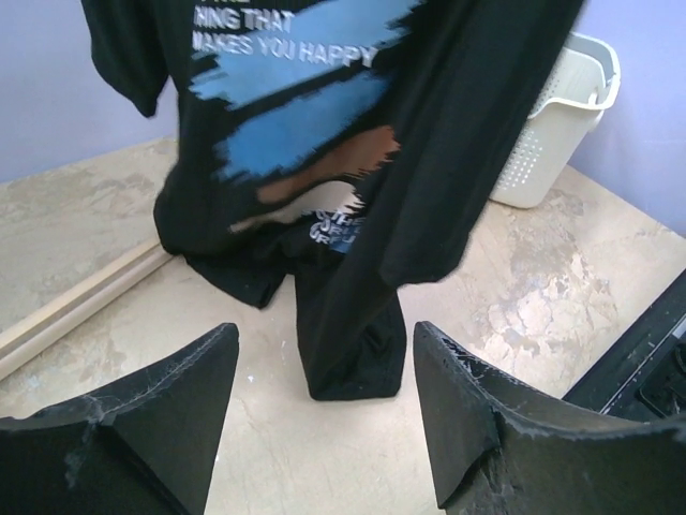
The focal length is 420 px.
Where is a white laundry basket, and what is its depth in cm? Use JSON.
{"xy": [582, 86], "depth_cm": 70.3}
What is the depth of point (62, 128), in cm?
62.4
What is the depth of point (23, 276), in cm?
51.1
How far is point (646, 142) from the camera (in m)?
0.71
